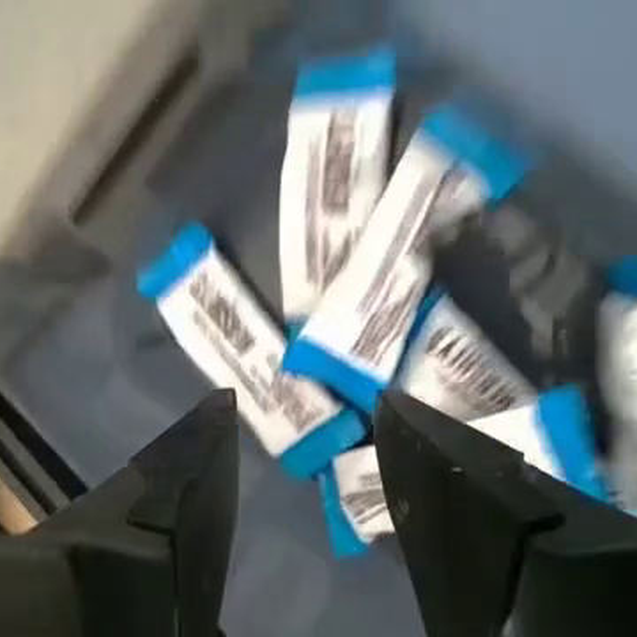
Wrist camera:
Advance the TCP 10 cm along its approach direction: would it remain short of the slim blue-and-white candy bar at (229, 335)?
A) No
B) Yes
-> A
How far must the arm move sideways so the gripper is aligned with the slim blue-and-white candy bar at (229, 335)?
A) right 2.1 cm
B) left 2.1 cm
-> B
